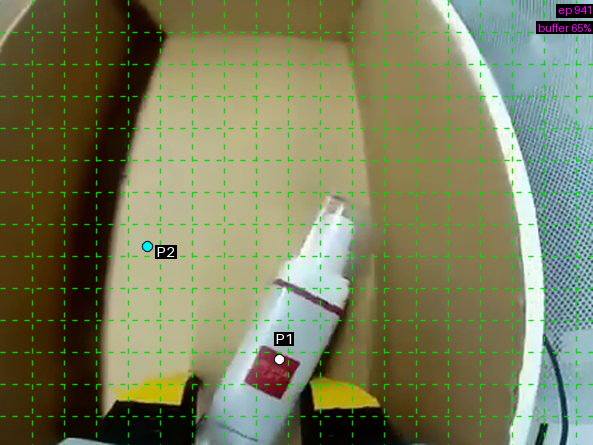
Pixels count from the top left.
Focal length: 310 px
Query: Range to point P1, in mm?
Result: 93
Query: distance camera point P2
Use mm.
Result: 129
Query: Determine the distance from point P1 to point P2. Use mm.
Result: 81
